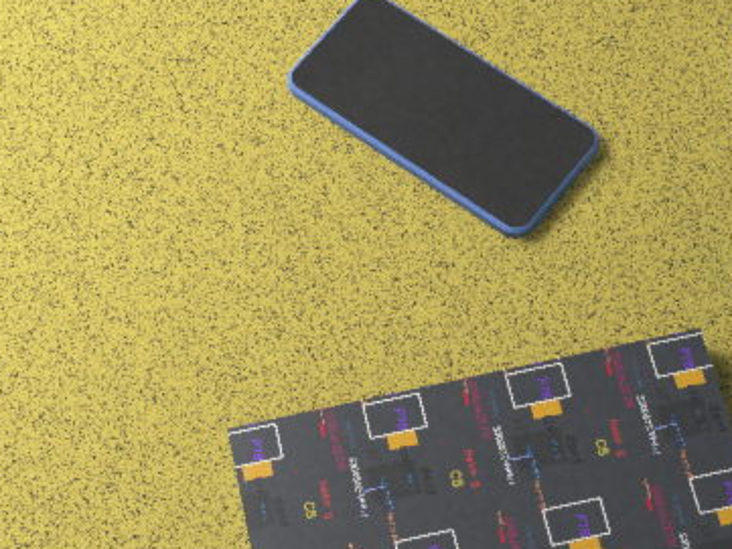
Estimate the distance from the camera to the phone seen at (445,114). In mm, please.
Answer:
790 mm
Tell me how far it is between the phone seen at (445,114) and the book seen at (505,545). In mm, please.
Answer:
214 mm
Give the depth of the book seen at (505,545) relative to the camera. In mm, please.
Answer:
686 mm
Between the spot at pixel (43,394) and the spot at pixel (720,533), what's the distance? In mm, please.
Answer:
299 mm
How far apart, point to point, are the spot at pixel (424,477) and the spot at pixel (568,406)? In mm, please.
Answer:
69 mm
Less than 600 mm between the lens and the spot at pixel (390,9)? (Y/N)
Answer:
N
please estimate depth for the spot at pixel (568,406)
In mm, please.
Answer:
713 mm
